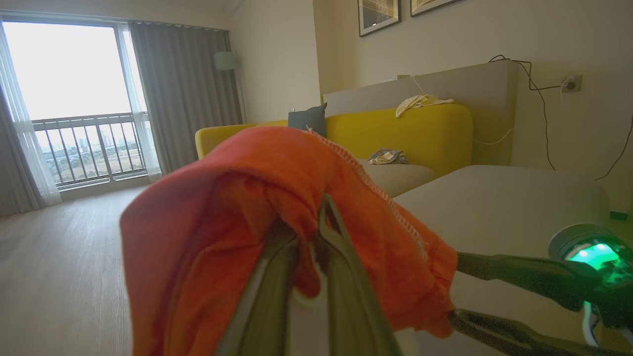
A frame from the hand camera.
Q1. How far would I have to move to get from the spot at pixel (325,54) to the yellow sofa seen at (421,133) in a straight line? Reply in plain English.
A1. Roughly 1.41 m in a straight line.

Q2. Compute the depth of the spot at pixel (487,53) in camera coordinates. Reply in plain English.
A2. Maybe 1.50 m.

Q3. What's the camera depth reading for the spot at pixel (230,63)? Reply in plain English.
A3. Depth: 3.28 m.

